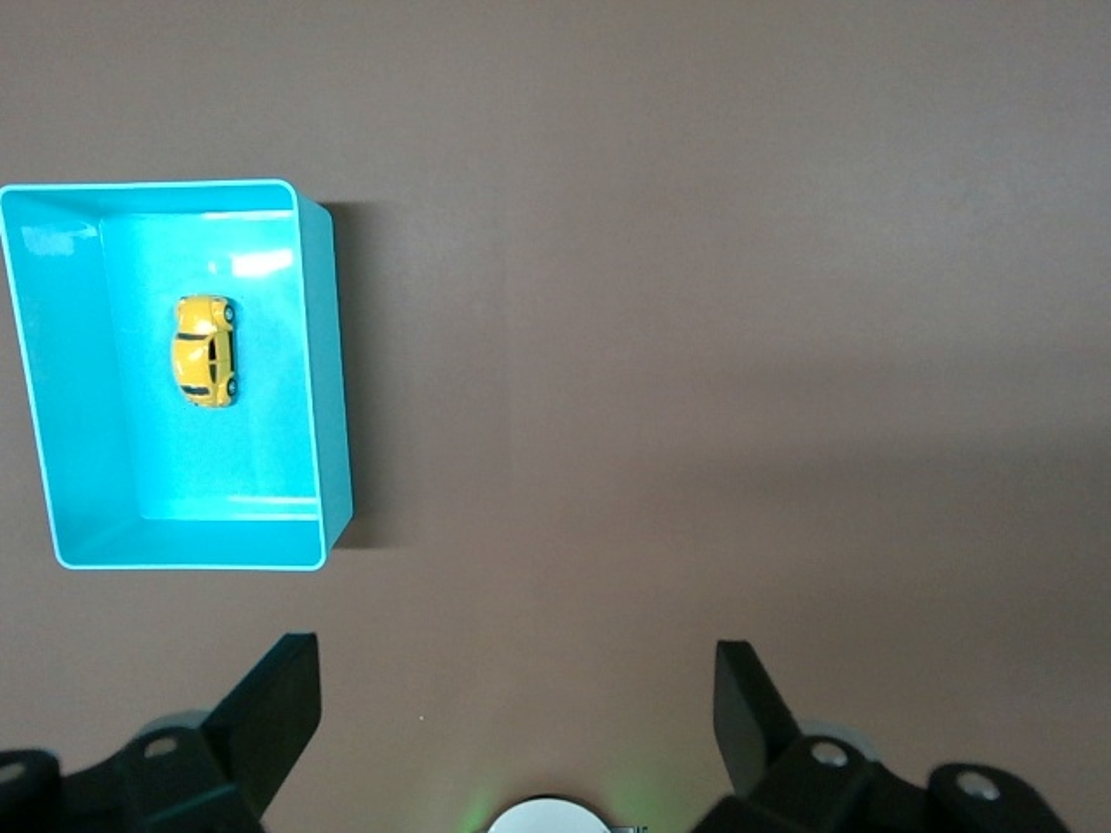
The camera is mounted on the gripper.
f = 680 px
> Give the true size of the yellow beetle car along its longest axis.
about 10.1 centimetres
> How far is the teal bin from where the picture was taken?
about 67.4 centimetres
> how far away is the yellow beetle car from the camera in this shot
about 61.1 centimetres
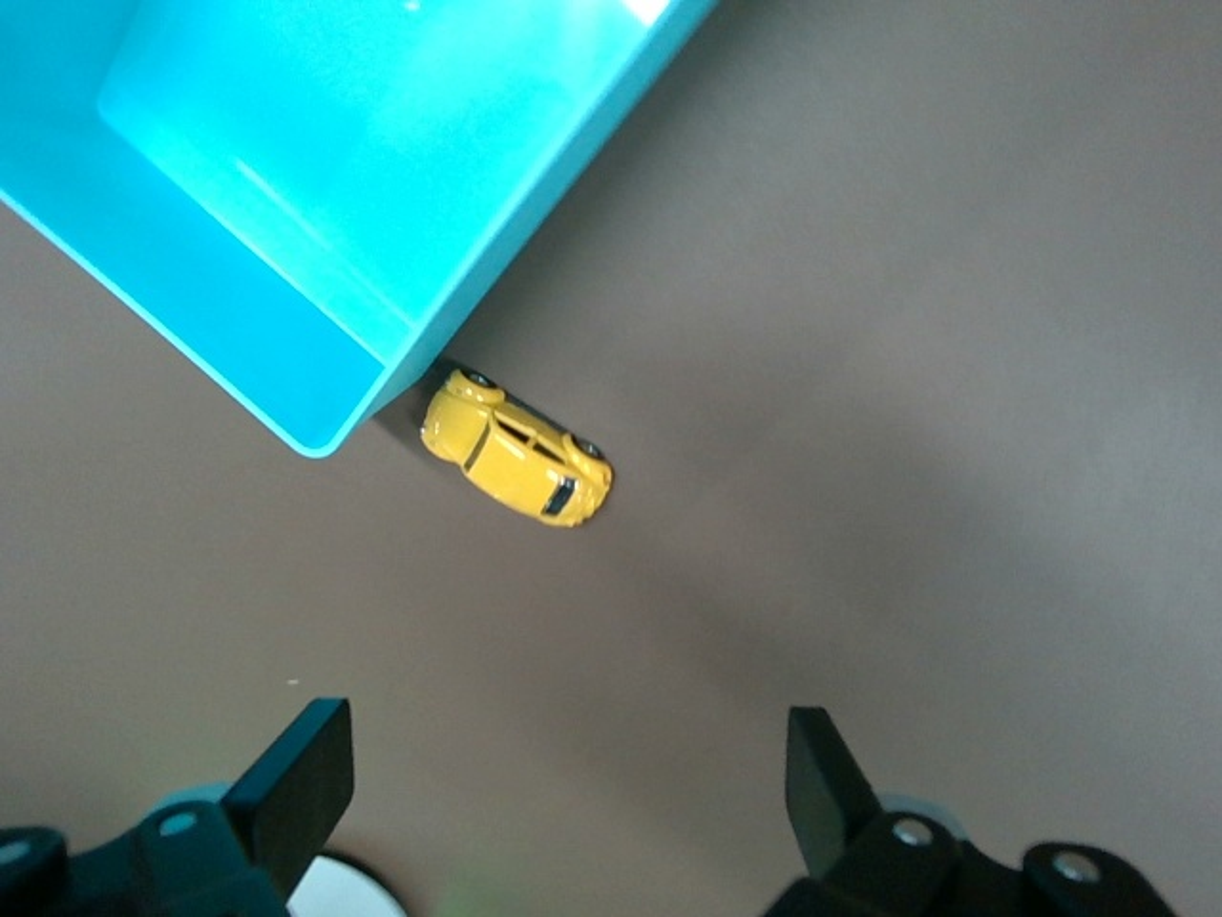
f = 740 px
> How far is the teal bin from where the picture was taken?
about 38.6 centimetres
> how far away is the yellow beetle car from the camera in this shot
about 38.6 centimetres
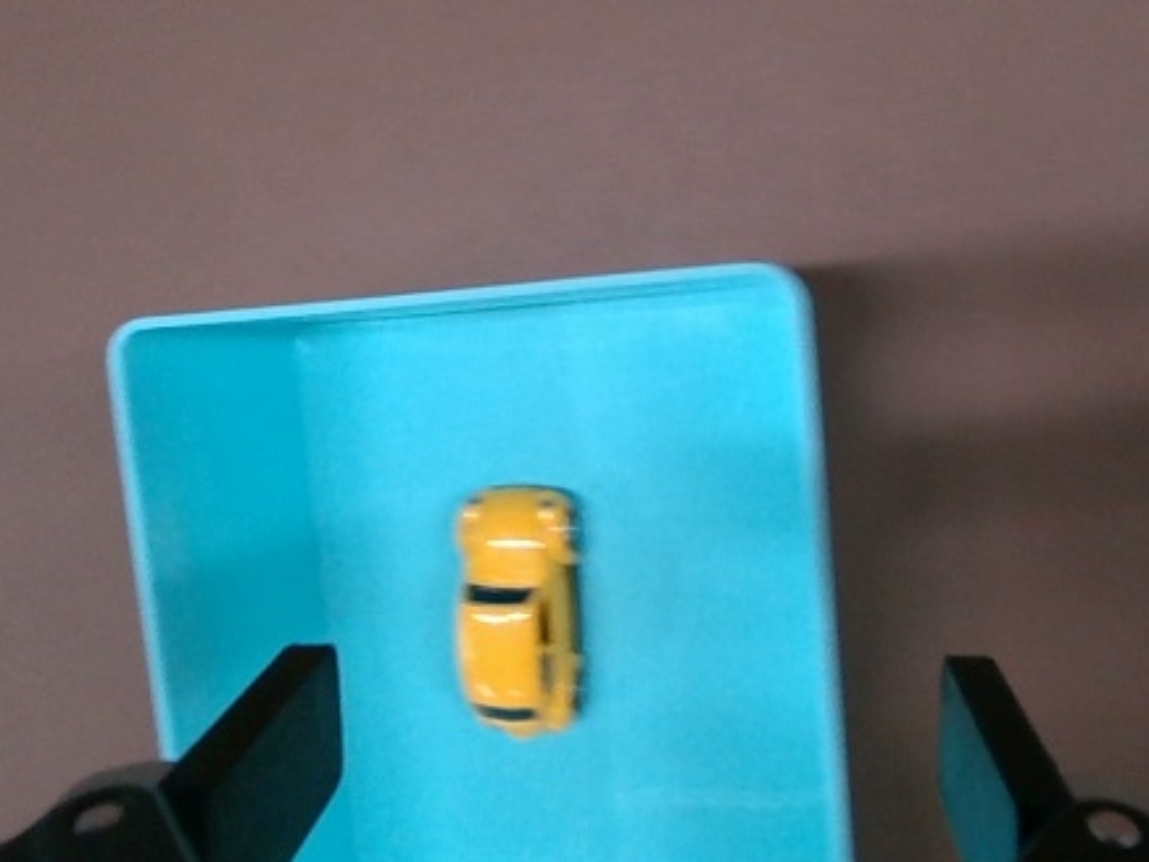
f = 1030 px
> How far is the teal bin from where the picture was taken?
about 45.7 centimetres
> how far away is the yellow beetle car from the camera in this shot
about 40.8 centimetres
